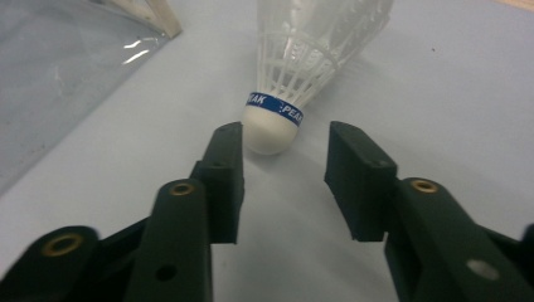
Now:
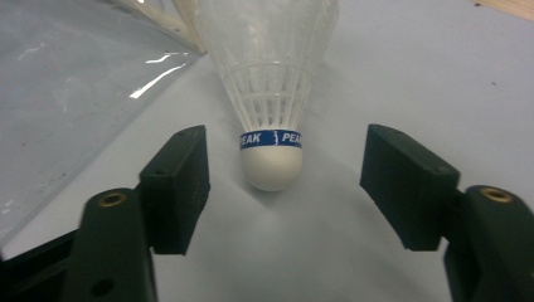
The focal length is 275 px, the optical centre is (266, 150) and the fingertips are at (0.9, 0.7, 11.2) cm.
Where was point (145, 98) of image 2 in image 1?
[118, 78]
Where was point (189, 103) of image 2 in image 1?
[157, 81]
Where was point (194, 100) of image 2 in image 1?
[162, 78]
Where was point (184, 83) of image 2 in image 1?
[154, 64]
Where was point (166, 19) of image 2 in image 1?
[138, 9]
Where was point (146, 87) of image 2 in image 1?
[119, 69]
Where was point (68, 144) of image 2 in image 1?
[48, 120]
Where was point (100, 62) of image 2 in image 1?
[78, 49]
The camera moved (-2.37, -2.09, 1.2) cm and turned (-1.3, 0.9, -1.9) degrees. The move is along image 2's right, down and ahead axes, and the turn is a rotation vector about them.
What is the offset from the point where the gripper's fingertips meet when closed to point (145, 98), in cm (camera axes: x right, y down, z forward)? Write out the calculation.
Match in image 1: (118, 78)
Lens distortion: small
Corrected for the turn = (118, 78) rotated by (1.3, -0.9, 1.9) degrees = (114, 66)
Disparity in y = 66 - 98 = -32 px
Pixels from centre = 66 - 150 = -84 px
Depth = (focal length × move down - pixels from centre × move ahead) / disparity = (275 × (-2.09) - (-84) × 1.2) / (-32) = (-574.75 - (-100.8)) / (-32) = -473.95 / (-32) = 14.8 cm
Right of the camera = (x - centre x) × depth / focal length = (145 - 266) × 14.8 / 275 = -6.5 cm
Down from the camera = (y - centre y) × depth / focal length = (98 - 150) × 14.8 / 275 = -2.8 cm
From the fingertips = (right, down, depth) - fingertips = (-6.5, -2.8, 14.8) - (0.9, 0.7, 11.2) = (-7.4, -3.5, 3.6) cm
Between the fingers? no
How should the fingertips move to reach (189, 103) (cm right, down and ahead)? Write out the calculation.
Match in image 1: (157, 81)
Lens distortion: small
Corrected for the turn = (157, 81) rotated by (1.3, -0.9, 1.9) degrees = (154, 70)
Disparity in x = 154 - 189 = -35 px
Pixels from centre = 154 - 266 = -112 px
Depth = (focal length × move right - pixels from centre × move ahead) / disparity = (275 × (-2.37) - (-112) × 1.2) / (-35) = (-651.75 - (-134.4)) / (-35) = -517.35 / (-35) = 14.8 cm
Right of the camera = (x - centre x) × depth / focal length = (189 - 266) × 14.8 / 275 = -4.1 cm
Down from the camera = (y - centre y) × depth / focal length = (103 - 150) × 14.8 / 275 = -2.5 cm
From the fingertips = (right, down, depth) - fingertips = (-4.1, -2.5, 14.8) - (0.9, 0.7, 11.2) = (-5.0, -3.2, 3.6) cm
Between the fingers? no
